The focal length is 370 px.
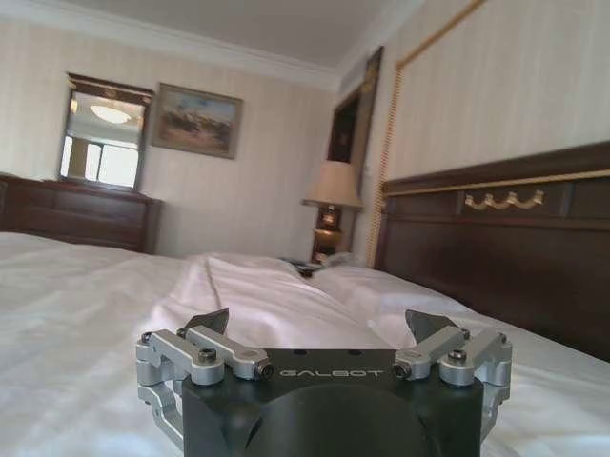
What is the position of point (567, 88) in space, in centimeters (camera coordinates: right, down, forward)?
(80.6, -43.2, 111.7)

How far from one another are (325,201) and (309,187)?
142.4 centimetres

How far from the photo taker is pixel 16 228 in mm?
2929

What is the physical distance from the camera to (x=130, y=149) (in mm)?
3468

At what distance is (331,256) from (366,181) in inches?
25.67

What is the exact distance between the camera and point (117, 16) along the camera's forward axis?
334.0 centimetres

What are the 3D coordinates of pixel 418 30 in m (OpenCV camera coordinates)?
(0.699, -1.184, 2.191)

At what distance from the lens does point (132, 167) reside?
3483 mm

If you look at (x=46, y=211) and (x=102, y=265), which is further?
(x=46, y=211)

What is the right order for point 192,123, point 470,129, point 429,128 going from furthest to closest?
point 192,123, point 429,128, point 470,129

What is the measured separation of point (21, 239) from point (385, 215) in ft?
5.68

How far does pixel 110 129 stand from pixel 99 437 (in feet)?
11.72

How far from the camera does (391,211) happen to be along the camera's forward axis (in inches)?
81.56

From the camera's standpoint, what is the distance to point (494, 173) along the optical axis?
1289 mm

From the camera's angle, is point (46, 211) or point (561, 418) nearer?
point (561, 418)

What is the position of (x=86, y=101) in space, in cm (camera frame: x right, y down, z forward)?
(-194.4, -117.5, 335.5)

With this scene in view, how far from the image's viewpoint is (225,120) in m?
3.64

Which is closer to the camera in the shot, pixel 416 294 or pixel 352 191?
pixel 416 294

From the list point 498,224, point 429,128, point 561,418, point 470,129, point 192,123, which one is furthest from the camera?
point 192,123

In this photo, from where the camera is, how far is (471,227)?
4.596ft

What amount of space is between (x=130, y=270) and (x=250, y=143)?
270.8 cm

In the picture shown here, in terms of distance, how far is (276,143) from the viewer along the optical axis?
147.81 inches

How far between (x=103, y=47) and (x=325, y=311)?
3.77 metres
